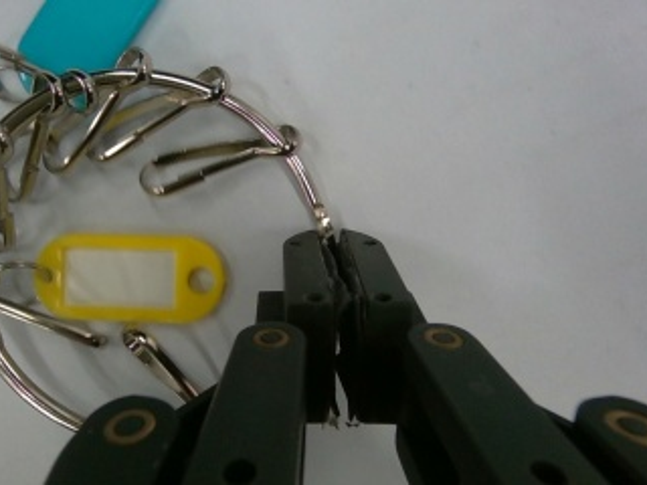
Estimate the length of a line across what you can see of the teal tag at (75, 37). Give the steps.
Actual size: about 2.7 cm
Edges: (23, 37), (134, 37)
Size in the image = 134 - 23 = 111 px
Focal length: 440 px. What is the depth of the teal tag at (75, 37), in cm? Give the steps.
Distance = focal length * actual size / size in the image = 440 * 2.7 / 111 = 10.7 cm
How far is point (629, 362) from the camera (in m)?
0.11
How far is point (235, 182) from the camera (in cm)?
11.0
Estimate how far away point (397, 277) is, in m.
0.08
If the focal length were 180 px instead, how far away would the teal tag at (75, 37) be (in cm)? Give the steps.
Distance = focal length * actual size / size in the image = 180 * 2.7 / 111 = 4.4 cm
